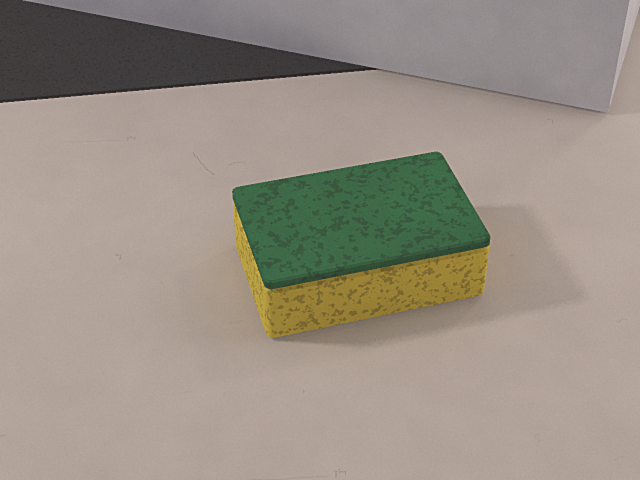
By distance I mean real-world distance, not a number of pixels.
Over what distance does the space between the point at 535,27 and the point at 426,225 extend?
0.180 metres

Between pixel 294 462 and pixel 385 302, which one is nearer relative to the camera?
pixel 294 462

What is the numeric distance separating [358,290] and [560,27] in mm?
225

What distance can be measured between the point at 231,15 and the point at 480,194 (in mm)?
215

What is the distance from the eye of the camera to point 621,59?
0.739m

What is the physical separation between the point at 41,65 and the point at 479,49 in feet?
0.906

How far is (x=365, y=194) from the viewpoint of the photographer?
609mm

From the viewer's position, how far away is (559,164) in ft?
2.269

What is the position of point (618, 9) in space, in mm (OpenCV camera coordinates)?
(169, -130, 680)

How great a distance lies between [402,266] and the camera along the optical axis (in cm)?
58.0

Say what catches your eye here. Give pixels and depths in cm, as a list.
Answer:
- sponge (358, 243): 58.1 cm

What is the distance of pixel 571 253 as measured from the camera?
0.635m

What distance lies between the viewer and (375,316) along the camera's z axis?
0.597m

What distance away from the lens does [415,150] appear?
2.303ft

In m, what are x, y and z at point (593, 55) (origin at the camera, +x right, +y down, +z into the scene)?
(0.160, -0.108, 0.704)

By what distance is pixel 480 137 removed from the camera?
0.711m

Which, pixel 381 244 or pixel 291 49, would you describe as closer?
pixel 381 244

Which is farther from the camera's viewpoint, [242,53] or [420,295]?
[242,53]
